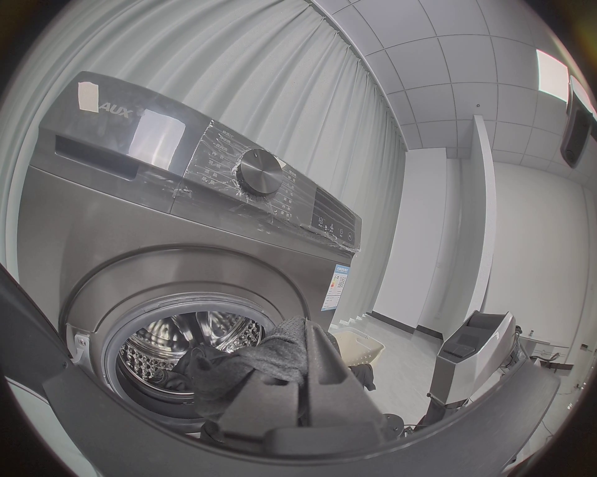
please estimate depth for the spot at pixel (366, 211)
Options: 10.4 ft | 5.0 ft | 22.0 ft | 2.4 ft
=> 5.0 ft
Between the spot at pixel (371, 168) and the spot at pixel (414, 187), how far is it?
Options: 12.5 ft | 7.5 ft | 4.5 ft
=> 4.5 ft
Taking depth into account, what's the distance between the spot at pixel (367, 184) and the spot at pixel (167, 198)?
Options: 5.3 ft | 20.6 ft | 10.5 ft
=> 5.3 ft
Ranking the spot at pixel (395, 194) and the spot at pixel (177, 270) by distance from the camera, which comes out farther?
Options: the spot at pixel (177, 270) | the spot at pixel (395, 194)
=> the spot at pixel (395, 194)
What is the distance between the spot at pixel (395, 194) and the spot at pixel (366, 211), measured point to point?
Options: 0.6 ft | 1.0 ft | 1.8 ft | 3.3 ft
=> 3.3 ft
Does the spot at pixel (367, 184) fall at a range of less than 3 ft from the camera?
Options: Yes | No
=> No
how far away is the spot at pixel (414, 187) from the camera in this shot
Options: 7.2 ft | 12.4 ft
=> 7.2 ft
